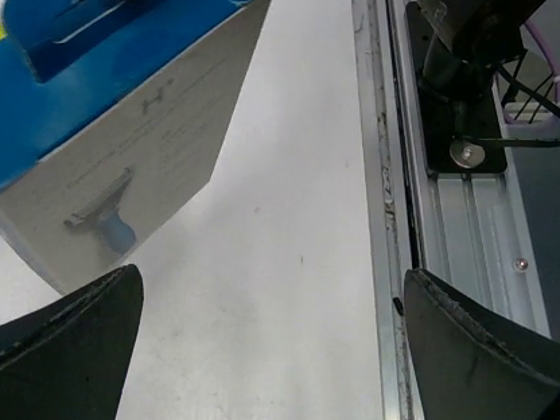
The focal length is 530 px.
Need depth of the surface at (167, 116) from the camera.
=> I'd estimate 18.4 centimetres.
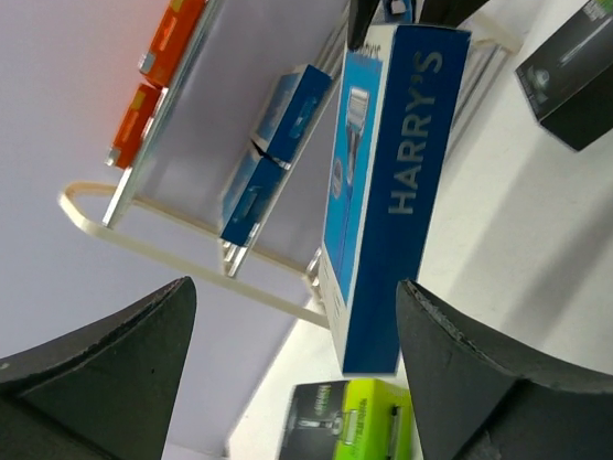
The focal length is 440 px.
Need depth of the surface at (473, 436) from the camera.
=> I'd estimate 7.9 centimetres.
